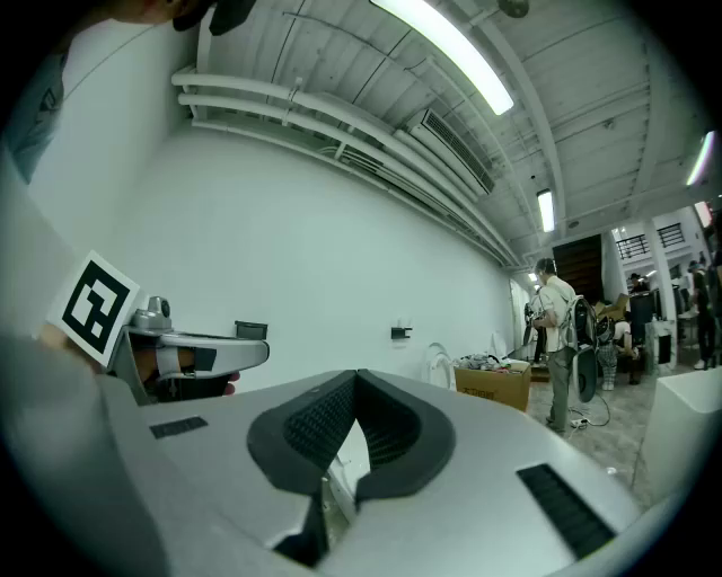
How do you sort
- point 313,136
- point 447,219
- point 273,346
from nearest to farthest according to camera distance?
point 273,346 < point 313,136 < point 447,219

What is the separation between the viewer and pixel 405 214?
186.0cm

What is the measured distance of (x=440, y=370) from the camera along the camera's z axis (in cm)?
134.9

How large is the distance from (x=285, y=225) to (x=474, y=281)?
285.5 centimetres

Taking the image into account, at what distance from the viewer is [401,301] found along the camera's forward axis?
154.8cm

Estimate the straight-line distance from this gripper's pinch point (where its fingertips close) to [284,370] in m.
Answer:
1.060

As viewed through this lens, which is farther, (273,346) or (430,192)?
(430,192)

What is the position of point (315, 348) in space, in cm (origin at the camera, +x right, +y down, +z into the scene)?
(-29.3, 41.9, 106.7)

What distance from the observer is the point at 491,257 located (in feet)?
11.111

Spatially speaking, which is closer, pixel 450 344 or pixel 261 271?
pixel 261 271

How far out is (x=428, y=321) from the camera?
1702 millimetres

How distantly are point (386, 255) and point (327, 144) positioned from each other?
132.6 centimetres

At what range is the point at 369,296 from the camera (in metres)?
1.371

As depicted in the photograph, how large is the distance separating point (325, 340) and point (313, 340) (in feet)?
0.284

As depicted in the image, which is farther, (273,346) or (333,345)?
(333,345)

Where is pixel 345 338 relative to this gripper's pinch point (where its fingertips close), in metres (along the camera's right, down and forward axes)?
(-0.094, 0.331, 1.088)

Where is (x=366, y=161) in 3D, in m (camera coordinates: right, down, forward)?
(0.062, -1.204, 1.440)

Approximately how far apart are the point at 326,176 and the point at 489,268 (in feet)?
11.745

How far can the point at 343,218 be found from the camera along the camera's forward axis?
138.8cm

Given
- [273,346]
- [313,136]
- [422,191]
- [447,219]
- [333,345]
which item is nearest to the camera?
[273,346]

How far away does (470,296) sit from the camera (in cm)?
237.4

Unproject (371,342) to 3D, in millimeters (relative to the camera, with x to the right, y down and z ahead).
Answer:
(94, 447, 1302)

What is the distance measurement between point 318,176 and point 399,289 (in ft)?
4.162

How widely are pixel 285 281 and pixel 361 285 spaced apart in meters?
0.576

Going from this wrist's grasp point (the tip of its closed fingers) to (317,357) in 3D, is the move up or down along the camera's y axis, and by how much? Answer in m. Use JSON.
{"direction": "down", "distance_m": 0.427}

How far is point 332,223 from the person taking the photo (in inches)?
51.96

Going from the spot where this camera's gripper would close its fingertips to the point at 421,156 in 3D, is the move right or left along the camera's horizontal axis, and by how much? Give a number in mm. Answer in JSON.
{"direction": "right", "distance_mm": 589}
